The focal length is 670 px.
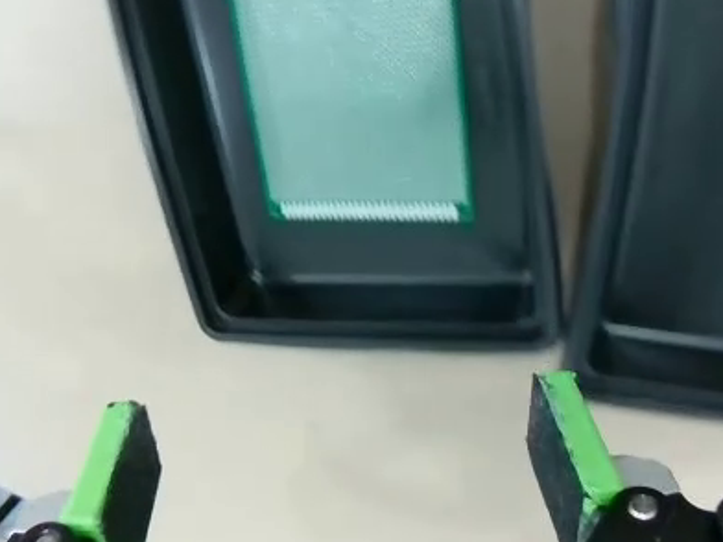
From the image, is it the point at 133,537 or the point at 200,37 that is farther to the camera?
the point at 200,37

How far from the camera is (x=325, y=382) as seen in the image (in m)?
0.297

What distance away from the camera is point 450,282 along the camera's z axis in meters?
0.247

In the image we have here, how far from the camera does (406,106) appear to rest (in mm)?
221

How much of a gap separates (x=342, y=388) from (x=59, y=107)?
0.178m

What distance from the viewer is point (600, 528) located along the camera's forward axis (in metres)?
0.092

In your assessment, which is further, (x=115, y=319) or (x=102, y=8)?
(x=115, y=319)

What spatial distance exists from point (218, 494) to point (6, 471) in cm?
22.1

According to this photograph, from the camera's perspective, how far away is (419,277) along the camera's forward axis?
0.252m

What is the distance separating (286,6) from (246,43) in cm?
2.1

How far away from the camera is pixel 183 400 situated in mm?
338

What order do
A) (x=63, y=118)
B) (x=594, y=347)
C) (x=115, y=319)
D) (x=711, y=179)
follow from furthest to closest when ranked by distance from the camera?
(x=115, y=319) → (x=63, y=118) → (x=594, y=347) → (x=711, y=179)

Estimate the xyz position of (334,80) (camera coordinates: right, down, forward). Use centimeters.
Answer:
(-0.9, -6.6, 22.5)

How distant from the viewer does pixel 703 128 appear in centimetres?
18.8

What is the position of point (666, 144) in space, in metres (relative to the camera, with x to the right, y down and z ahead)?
(0.097, -0.039, 0.195)

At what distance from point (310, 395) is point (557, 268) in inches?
5.58

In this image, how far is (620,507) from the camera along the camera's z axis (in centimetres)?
9.5

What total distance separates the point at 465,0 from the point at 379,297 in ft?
0.369

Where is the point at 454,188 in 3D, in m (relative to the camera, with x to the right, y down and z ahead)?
(0.032, -0.028, 0.229)

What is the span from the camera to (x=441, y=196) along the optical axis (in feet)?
0.764

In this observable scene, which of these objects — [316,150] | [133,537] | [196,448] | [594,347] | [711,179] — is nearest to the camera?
[133,537]

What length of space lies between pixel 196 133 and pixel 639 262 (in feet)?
0.538

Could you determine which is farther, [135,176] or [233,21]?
[135,176]
